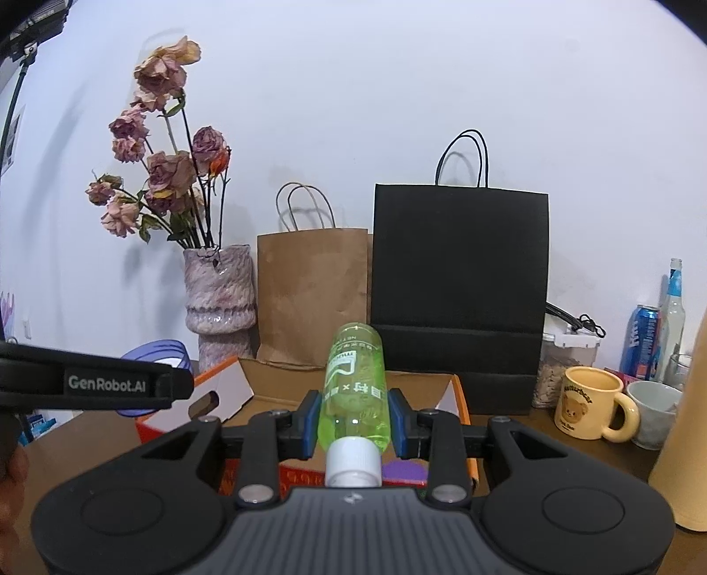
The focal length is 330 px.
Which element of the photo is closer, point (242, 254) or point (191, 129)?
point (242, 254)

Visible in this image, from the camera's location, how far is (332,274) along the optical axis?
51.9 centimetres

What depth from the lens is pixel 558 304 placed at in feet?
1.674

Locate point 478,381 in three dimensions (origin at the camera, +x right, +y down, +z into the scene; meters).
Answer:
(0.180, 0.090, 0.449)

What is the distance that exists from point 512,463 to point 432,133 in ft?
1.854

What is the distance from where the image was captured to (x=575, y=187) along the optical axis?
1.497 feet

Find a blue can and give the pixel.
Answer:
(641,341)

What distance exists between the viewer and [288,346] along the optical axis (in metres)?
0.556

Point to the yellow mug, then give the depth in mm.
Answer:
(592, 405), 338 mm

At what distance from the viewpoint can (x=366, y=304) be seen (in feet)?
1.702

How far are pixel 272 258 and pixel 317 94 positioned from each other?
33.0 centimetres

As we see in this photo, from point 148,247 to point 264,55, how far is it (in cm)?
51.8

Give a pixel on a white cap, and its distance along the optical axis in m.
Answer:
(353, 462), 0.100 m

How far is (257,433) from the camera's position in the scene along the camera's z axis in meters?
0.083

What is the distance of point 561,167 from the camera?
454 mm

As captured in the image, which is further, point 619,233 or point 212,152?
point 619,233

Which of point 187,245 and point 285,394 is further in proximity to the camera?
point 187,245

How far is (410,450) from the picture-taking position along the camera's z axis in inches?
3.74

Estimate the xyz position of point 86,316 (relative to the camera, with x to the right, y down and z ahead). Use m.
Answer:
(-0.842, -0.010, 0.776)

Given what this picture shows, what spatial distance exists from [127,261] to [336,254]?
586 mm
